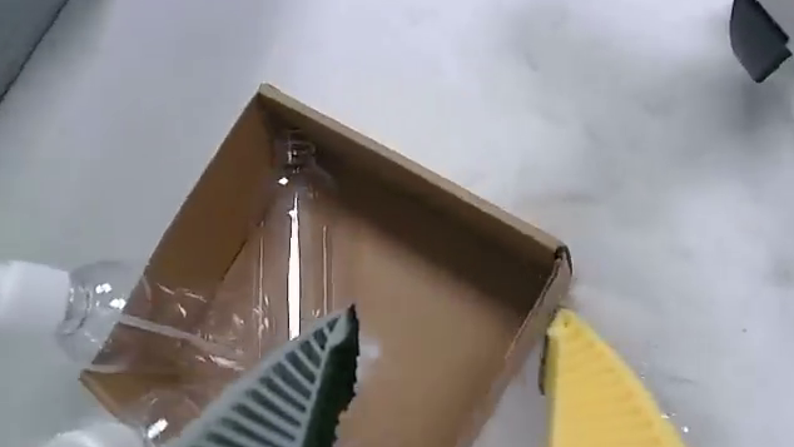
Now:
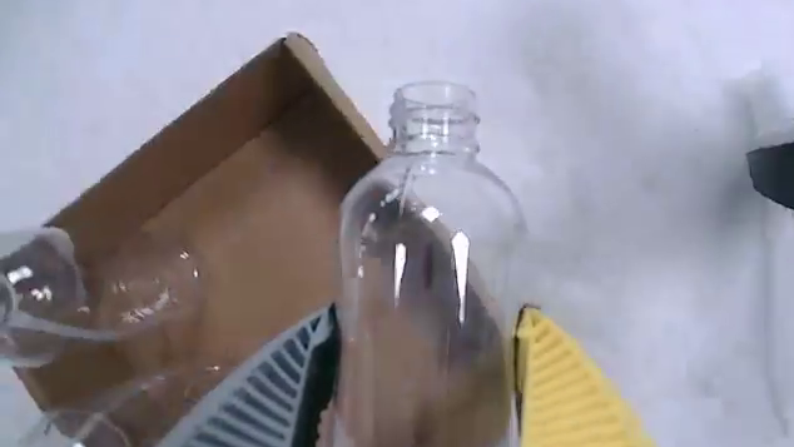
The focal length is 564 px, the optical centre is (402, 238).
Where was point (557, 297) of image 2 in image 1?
[591, 230]
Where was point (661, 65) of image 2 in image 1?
[623, 17]
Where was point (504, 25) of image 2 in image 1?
[480, 36]
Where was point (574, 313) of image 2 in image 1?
[611, 240]
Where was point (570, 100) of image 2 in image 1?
[552, 69]
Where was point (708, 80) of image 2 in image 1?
[669, 13]
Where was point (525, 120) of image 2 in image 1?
[518, 97]
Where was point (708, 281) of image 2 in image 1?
[734, 173]
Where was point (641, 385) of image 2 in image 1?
[702, 287]
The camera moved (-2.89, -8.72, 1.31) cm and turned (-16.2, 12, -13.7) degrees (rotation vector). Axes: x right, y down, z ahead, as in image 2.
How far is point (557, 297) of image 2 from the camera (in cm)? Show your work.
In image 1: (591, 230)
Lens distortion: small
Corrected for the turn = (591, 230) rotated by (16.2, -12, 13.7) degrees = (487, 102)
Parallax in y = 102 - 297 = -195 px
Pixels from centre = 102 - 238 = -136 px
Depth = (focal length × move down - pixels from centre × move ahead) / parallax = (564 × (-8.72) - (-136) × 1.31) / (-195) = (-4918.08 - (-178.16)) / (-195) = -4739.92 / (-195) = 24.3 cm
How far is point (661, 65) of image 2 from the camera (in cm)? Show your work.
In image 1: (623, 17)
Lens distortion: small
Corrected for the turn = (623, 17) rotated by (16.2, -12, 13.7) degrees = (586, -115)
Parallax in y = -115 - 65 = -180 px
Pixels from centre = -115 - 238 = -353 px
Depth = (focal length × move down - pixels from centre × move ahead) / parallax = (564 × (-8.72) - (-353) × 1.31) / (-180) = (-4918.08 - (-462.43)) / (-180) = -4455.65 / (-180) = 24.8 cm
